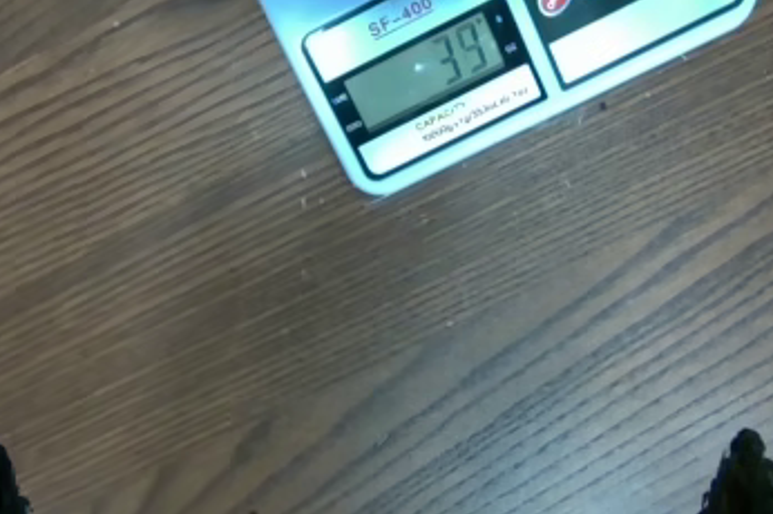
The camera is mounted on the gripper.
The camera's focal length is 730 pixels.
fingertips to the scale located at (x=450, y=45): 0.181 meters
